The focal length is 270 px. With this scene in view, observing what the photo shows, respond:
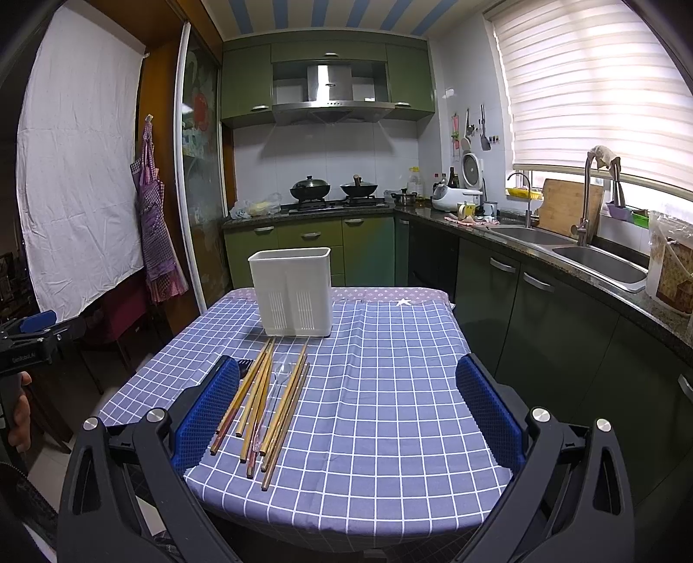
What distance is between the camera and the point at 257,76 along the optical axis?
1527 mm

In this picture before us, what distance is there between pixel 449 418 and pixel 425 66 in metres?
2.537

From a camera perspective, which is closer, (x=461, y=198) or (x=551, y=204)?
(x=551, y=204)

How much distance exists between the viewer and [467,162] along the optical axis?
62.80 inches

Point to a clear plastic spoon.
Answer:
(276, 381)

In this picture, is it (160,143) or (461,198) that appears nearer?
(160,143)

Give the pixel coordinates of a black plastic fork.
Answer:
[244, 367]

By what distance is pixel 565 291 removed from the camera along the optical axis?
545mm

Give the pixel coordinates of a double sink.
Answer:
[576,250]

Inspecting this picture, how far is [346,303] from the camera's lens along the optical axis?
63.4 cm

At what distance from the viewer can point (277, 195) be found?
6.725 feet

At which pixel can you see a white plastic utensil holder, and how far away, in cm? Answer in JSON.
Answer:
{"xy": [293, 296], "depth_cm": 47.3}

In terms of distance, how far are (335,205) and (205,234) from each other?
3.325 feet

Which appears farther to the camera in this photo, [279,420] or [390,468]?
[279,420]

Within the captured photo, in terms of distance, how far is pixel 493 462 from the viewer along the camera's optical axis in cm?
21.6

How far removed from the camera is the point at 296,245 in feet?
6.294

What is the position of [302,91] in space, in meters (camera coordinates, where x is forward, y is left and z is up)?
(1.947, 0.384, 1.786)

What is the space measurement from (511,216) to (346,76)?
5.502 ft

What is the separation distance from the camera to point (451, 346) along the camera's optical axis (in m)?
0.437

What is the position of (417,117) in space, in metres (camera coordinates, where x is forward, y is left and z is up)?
(2.023, -0.674, 1.547)

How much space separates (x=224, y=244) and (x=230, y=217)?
23.8 cm

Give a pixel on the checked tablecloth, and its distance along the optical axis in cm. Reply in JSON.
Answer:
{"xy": [380, 389], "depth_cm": 36.1}
